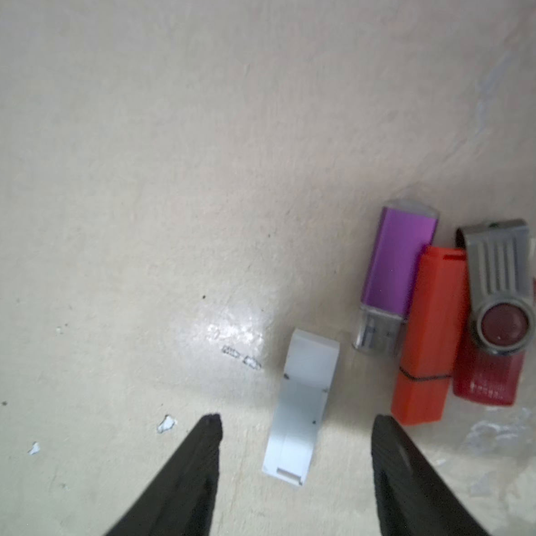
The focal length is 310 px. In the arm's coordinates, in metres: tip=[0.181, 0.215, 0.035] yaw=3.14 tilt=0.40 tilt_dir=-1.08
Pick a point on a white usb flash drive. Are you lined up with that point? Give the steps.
White usb flash drive: pixel (302, 405)
Going straight down, the gripper lands at: (308, 400)
Gap right in the picture ~ -0.003 m
Gap up in the picture ~ -0.002 m
Picture right, in the arm's axes = (cos(yaw), sin(yaw)) = (cos(3.14), sin(3.14)) = (-1.000, 0.002)
Picture up, in the arm's axes = (-sin(yaw), cos(yaw)) = (-0.002, -1.000)
Move = gap right * picture right + gap up * picture up = -0.003 * (-1.000, 0.002) + (-0.002) * (-0.002, -1.000) = (0.003, 0.002) m
Goal = tip + move = (0.181, 0.215) + (0.003, 0.002) = (0.184, 0.217) m
Distance to move = sqrt(0.003**2 + 0.002**2) = 0.004 m
Lined up (within 0.02 m)? 0.004 < 0.02, so yes
